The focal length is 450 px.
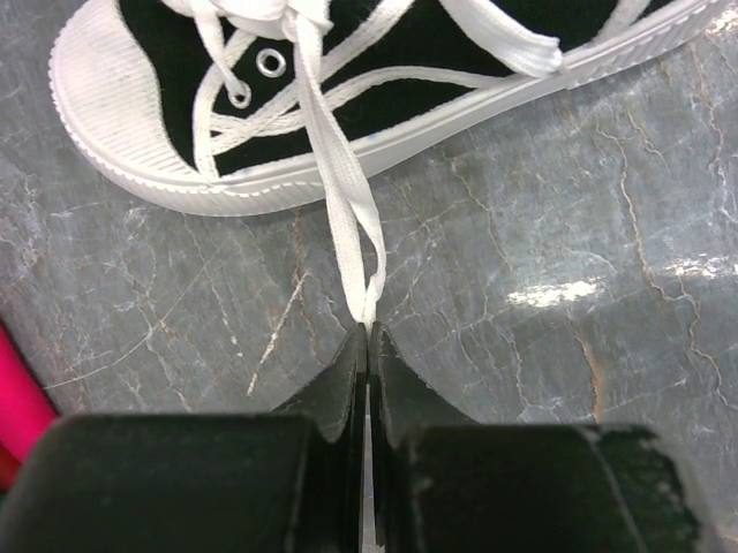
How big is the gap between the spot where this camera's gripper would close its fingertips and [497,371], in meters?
0.068

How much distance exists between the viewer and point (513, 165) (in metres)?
0.176

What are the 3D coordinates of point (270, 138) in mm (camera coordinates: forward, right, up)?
(153, -36, 47)

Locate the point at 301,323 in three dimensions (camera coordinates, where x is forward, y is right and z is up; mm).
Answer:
(203, -33, -20)

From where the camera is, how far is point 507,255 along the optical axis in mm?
181

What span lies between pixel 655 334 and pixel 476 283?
7.1 centimetres

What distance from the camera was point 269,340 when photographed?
0.207m

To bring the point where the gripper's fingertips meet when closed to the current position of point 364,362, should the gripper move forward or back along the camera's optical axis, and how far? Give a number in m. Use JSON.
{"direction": "back", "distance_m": 0.037}

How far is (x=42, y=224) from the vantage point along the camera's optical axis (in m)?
0.224

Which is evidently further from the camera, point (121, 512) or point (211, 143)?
point (211, 143)

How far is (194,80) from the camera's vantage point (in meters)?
0.154

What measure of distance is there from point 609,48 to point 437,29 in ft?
0.186

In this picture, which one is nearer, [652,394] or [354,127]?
[354,127]

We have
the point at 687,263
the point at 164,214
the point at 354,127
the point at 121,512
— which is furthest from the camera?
the point at 164,214

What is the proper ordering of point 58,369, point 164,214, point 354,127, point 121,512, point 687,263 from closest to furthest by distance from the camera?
point 121,512, point 354,127, point 687,263, point 164,214, point 58,369

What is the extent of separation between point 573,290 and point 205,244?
0.160m

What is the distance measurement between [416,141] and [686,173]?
10.0 cm

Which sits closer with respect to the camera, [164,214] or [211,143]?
[211,143]

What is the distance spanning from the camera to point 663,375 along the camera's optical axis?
17.5cm

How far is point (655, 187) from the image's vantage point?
0.546ft

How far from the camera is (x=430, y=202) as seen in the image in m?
0.184

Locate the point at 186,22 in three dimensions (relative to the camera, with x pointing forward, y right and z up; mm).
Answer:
(148, -62, 84)

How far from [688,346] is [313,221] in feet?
0.515

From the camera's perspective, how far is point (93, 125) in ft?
0.535

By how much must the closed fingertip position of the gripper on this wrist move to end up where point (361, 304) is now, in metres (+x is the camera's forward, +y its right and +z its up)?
(0.002, -0.003, 0.010)

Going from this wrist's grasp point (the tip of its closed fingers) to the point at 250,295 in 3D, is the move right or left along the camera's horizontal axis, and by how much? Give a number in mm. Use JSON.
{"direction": "left", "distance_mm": 55}

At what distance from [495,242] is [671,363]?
82 millimetres
